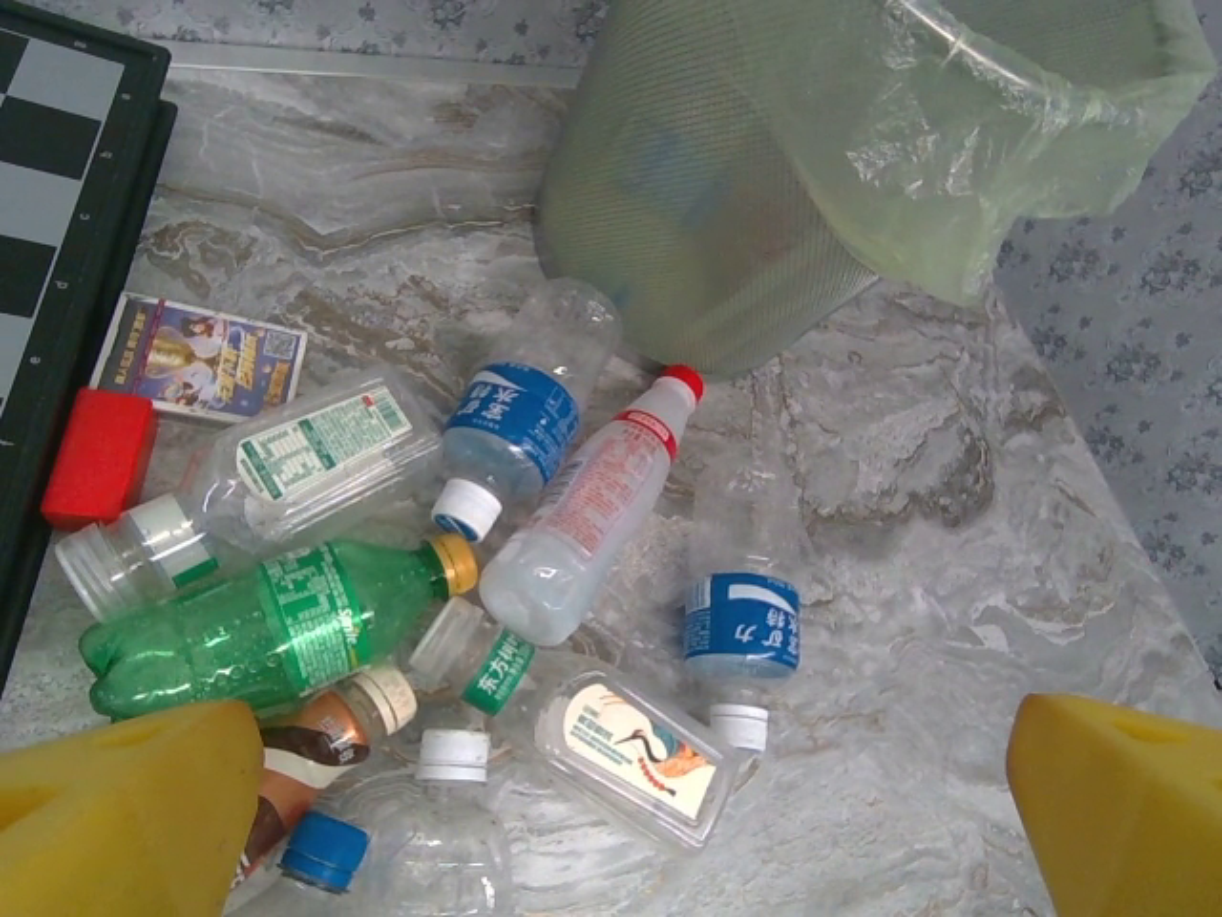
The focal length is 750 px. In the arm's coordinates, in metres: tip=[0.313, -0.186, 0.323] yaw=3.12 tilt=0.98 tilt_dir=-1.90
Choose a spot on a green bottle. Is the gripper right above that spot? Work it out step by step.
Green bottle: at (247, 619)
Going straight down, the gripper lands at: (362, 807)
Gap right in the picture ≈ -0.061 m
Gap up in the picture ≈ 0.067 m
Picture right, in the arm's axes = (cos(yaw), sin(yaw)) = (cos(3.12), sin(3.12)) = (-1.000, 0.022)
Picture up, in the arm's axes = (-sin(yaw), cos(yaw)) = (-0.022, -1.000)
Move = gap right × picture right + gap up × picture up = -0.061 × (-1.000, 0.022) + 0.067 × (-0.022, -1.000) = (0.060, -0.068) m
Target = tip + move = (0.313, -0.186) + (0.060, -0.068) = (0.373, -0.254) m
Distance to move = √(0.060² + (-0.068)²) = 0.091 m
Lined up (within 0.02 m)? 0.091 ≥ 0.02, so no
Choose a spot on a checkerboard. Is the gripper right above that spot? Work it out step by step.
Checkerboard: at (58, 172)
Going straight down, the gripper lands at: (362, 807)
Gap right in the picture ≈ -0.188 m
Gap up in the picture ≈ 0.272 m
Picture right, in the arm's axes = (cos(yaw), sin(yaw)) = (cos(3.12), sin(3.12)) = (-1.000, 0.022)
Picture up, in the arm's axes = (-sin(yaw), cos(yaw)) = (-0.022, -1.000)
Move = gap right × picture right + gap up × picture up = -0.188 × (-1.000, 0.022) + 0.272 × (-0.022, -1.000) = (0.182, -0.276) m
Target = tip + move = (0.313, -0.186) + (0.182, -0.276) = (0.495, -0.462) m
Distance to move = √(0.182² + (-0.276)²) = 0.331 m
Lined up (within 0.02 m)? 0.331 ≥ 0.02, so no
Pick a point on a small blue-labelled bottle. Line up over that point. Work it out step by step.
Small blue-labelled bottle: at (741, 633)
Going straight down, the gripper lands at: (362, 807)
Gap right in the picture ≈ 0.173 m
Gap up in the picture ≈ 0.085 m
Picture right, in the arm's axes = (cos(yaw), sin(yaw)) = (cos(3.12), sin(3.12)) = (-1.000, 0.022)
Picture up, in the arm's axes = (-sin(yaw), cos(yaw)) = (-0.022, -1.000)
Move = gap right × picture right + gap up × picture up = 0.173 × (-1.000, 0.022) + 0.085 × (-0.022, -1.000) = (-0.175, -0.081) m
Target = tip + move = (0.313, -0.186) + (-0.175, -0.081) = (0.138, -0.267) m
Distance to move = √((-0.175)² + (-0.081)²) = 0.193 m
Lined up before moving (within 0.02 m)? 0.193 ≥ 0.02, so no
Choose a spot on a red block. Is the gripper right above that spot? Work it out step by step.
Red block: at (94, 453)
Going straight down, the gripper lands at: (362, 807)
Gap right in the picture ≈ -0.139 m
Gap up in the picture ≈ 0.138 m
Picture right, in the arm's axes = (cos(yaw), sin(yaw)) = (cos(3.12), sin(3.12)) = (-1.000, 0.022)
Picture up, in the arm's axes = (-sin(yaw), cos(yaw)) = (-0.022, -1.000)
Move = gap right × picture right + gap up × picture up = -0.139 × (-1.000, 0.022) + 0.138 × (-0.022, -1.000) = (0.136, -0.141) m
Target = tip + move = (0.313, -0.186) + (0.136, -0.141) = (0.449, -0.327) m
Distance to move = √(0.136² + (-0.141)²) = 0.196 m
Lined up (within 0.02 m)? 0.196 ≥ 0.02, so no
